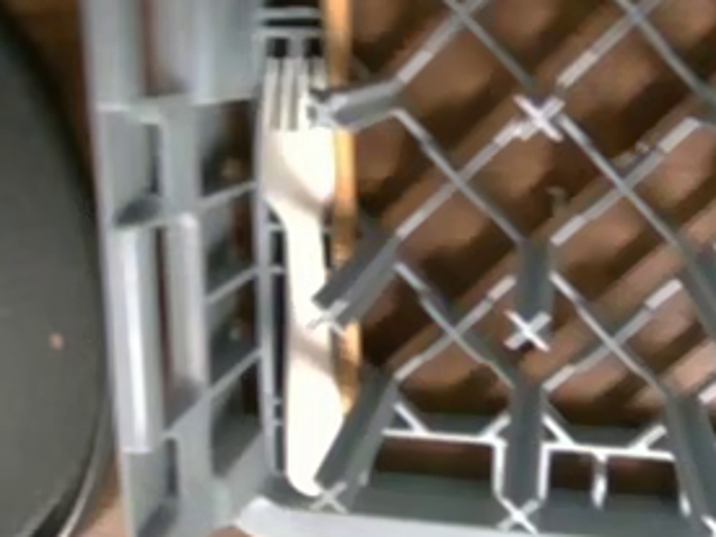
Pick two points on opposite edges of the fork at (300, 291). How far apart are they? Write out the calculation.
Real size ~ 15.8 cm
Edges: (295, 57), (305, 490)
Apparent size = sqrt((305 - 295)**2 + (490 - 57)**2) = 433 px
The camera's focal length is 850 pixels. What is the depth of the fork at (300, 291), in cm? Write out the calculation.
Depth = focal length * real size / apparent size = 850 * 15.8 / 433 = 31.0 cm
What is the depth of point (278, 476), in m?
0.324
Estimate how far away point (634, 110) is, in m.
0.286
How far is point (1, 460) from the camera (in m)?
0.367
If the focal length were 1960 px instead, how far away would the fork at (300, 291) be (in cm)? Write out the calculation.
Depth = focal length * real size / apparent size = 1960 * 15.8 / 433 = 71.5 cm
